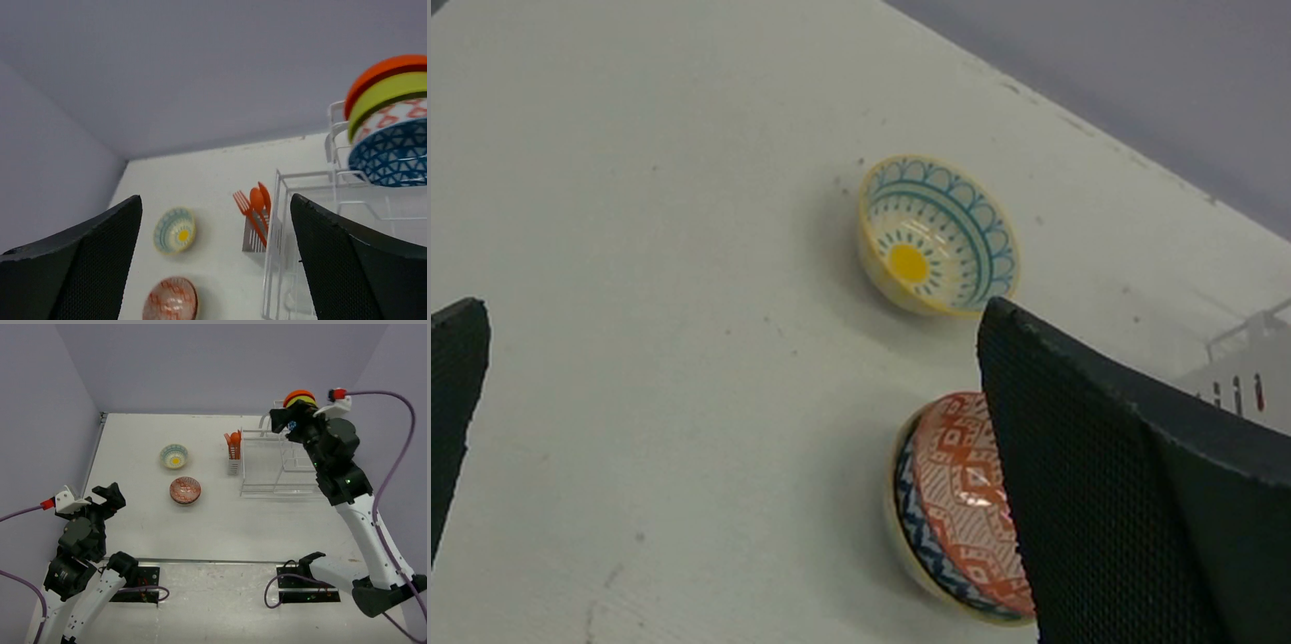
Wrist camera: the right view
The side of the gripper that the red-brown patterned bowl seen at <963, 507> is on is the right.
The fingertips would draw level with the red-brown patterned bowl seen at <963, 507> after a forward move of 8.3 centimetres.
